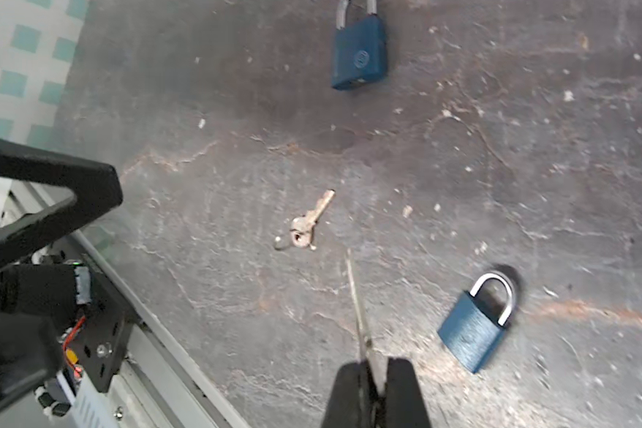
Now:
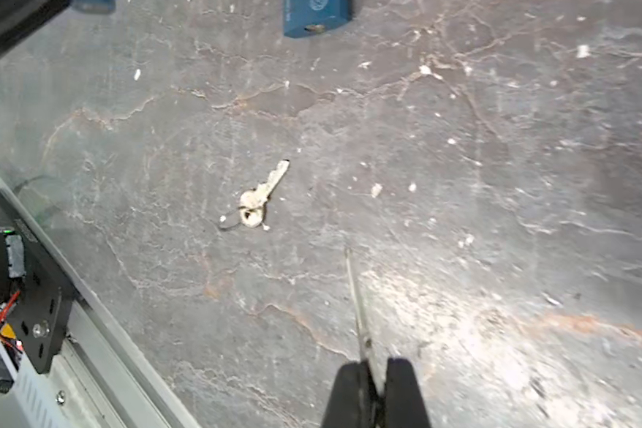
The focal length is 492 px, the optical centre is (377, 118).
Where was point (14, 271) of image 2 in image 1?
[81, 298]
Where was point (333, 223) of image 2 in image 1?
[371, 240]
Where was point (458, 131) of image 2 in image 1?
[473, 160]
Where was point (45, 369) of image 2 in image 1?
[105, 388]
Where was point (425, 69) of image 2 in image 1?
[446, 112]
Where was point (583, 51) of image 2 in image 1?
[568, 96]
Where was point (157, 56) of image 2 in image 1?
[220, 108]
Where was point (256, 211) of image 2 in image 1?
[305, 234]
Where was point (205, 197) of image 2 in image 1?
[260, 225]
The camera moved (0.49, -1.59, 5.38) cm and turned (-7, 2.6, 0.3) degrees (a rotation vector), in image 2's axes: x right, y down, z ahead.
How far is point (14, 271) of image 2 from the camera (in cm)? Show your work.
Same point in image 1: (81, 298)
Lens distortion: small, but non-square pixels can throw off triangulation
Estimated depth ≈ 40.2 cm
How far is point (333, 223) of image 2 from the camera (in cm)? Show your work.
Same point in image 1: (371, 240)
Lens distortion: small, but non-square pixels can throw off triangulation
Estimated depth ≈ 23.4 cm
